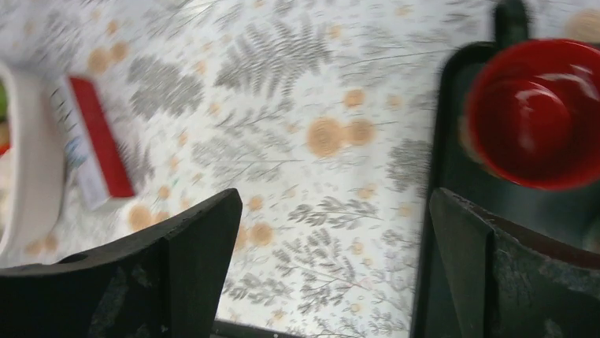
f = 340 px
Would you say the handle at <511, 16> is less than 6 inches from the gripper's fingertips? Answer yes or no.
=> no
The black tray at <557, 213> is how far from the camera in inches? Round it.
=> 13 inches
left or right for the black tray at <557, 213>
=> right
